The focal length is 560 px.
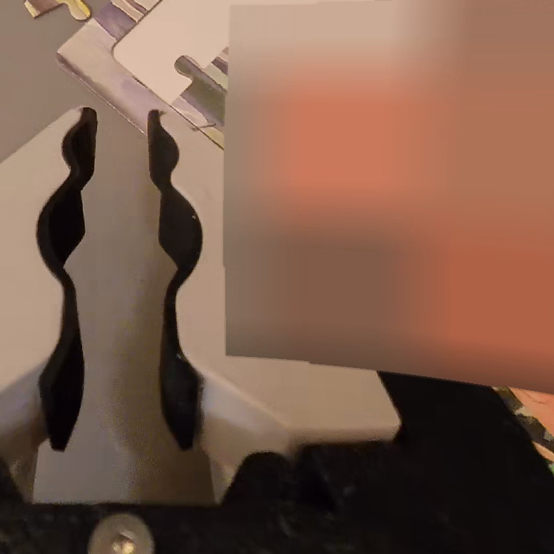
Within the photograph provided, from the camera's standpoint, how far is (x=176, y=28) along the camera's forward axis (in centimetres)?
19.6

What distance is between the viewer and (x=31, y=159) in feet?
0.33

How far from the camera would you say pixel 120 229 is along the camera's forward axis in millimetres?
178

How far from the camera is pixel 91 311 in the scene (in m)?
0.17

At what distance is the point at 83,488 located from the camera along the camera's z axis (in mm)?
164

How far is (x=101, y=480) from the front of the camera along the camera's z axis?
167mm

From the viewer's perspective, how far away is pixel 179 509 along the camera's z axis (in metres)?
0.06

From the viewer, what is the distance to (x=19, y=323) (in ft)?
0.24

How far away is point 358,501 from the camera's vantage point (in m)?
0.07
